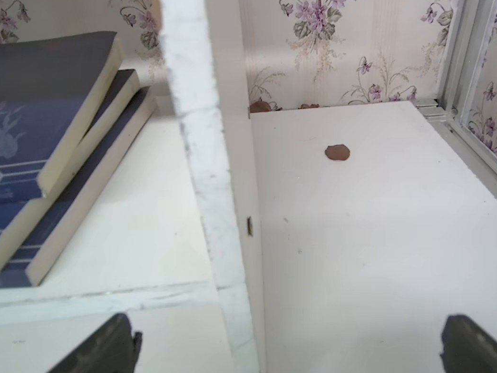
How much more must the gripper move forward for its fingers to be level with the small brown crumb at (337,152)? Answer: Roughly 276 millimeters.
Looking at the image, how far left or right of the fingertips is the small brown crumb at (337,152)? Answer: Right 63 millimeters.
